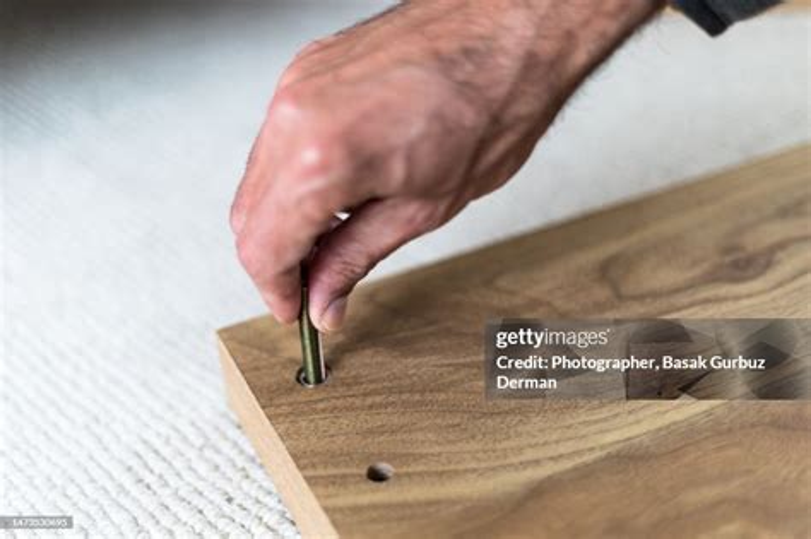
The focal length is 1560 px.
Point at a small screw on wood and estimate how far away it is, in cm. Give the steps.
Position in the image: (310, 343)
Edge pixels: (301, 266), (313, 385)
Apparent span = √((313 − 301)² + (385 − 266)²) = 120 px
Physical span ≈ 3.7 cm
Distance = focal length × physical span / apparent span = 1560 × 3.7 / 120 = 48.1 cm
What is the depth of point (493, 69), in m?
0.427
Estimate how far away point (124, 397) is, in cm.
54.3
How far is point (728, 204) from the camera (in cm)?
56.6
